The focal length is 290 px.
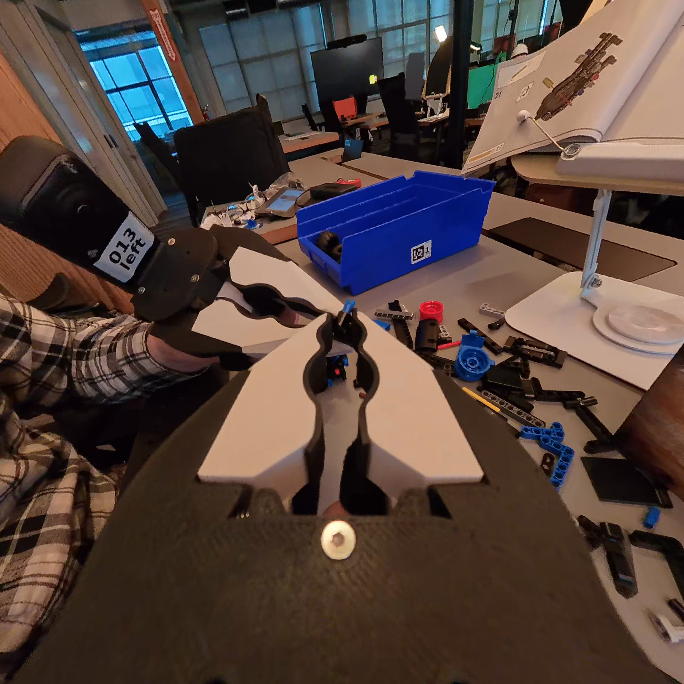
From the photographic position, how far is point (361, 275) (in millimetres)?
451

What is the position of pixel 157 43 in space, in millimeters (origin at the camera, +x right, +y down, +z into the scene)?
(-3011, -4857, 4677)

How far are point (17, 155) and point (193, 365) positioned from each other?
22.3cm

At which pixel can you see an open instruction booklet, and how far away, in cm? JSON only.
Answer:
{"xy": [592, 81], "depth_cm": 24.2}

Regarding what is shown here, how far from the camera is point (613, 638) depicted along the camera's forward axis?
4.3 centimetres

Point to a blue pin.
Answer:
[347, 307]

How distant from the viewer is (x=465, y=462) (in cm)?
6.6

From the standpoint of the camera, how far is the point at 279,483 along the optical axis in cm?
6.7

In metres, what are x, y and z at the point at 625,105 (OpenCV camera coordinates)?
(0.228, -0.191, 0.231)

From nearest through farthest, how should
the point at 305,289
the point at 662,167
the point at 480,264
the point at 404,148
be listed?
the point at 305,289, the point at 662,167, the point at 480,264, the point at 404,148

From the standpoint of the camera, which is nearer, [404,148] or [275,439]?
[275,439]

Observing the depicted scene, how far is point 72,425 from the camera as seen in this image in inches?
17.12

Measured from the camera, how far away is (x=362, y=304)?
17.71 inches

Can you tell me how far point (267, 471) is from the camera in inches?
2.52

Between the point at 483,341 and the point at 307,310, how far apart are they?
0.24 m

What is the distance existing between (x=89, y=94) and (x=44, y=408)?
6.11 meters

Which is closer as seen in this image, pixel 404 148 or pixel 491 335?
pixel 491 335

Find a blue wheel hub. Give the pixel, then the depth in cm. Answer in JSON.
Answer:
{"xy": [472, 361], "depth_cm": 29.9}

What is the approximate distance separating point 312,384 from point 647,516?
25.3cm

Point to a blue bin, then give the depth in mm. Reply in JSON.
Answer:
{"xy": [392, 229], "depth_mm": 422}

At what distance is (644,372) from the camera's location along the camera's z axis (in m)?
0.27
